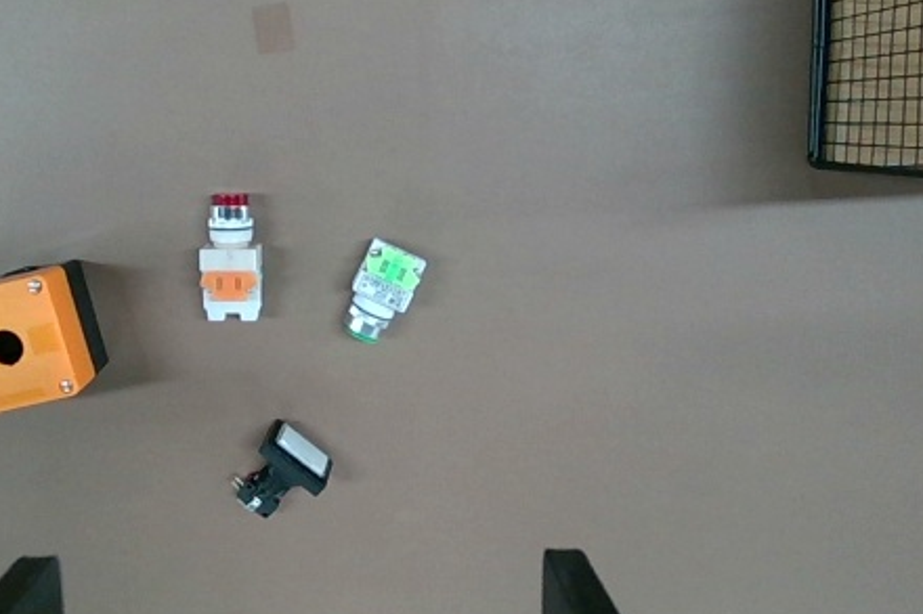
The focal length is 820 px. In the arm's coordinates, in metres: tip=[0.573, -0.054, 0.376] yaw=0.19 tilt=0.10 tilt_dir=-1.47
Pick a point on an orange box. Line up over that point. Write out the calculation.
Orange box: at (24, 340)
Spot straight below the gripper: (348, 252)
Error right in the picture: about -0.196 m
Error up in the picture: about -0.039 m
Picture right, in the arm's axes = (cos(yaw), sin(yaw)) = (cos(0.19), sin(0.19)) = (0.982, 0.189)
Picture up, in the arm's axes = (-sin(yaw), cos(yaw)) = (-0.189, 0.982)
Move = error right * picture right + error up * picture up = -0.196 * (0.982, 0.189) + (-0.039) * (-0.189, 0.982) = (-0.185, -0.075) m
Target = tip + move = (0.573, -0.054) + (-0.185, -0.075) = (0.388, -0.129) m
Distance to move = sqrt((-0.185)^2 + (-0.075)^2) = 0.200 m
Lined up before moving (within 0.02 m)? 0.200 >= 0.02, so no
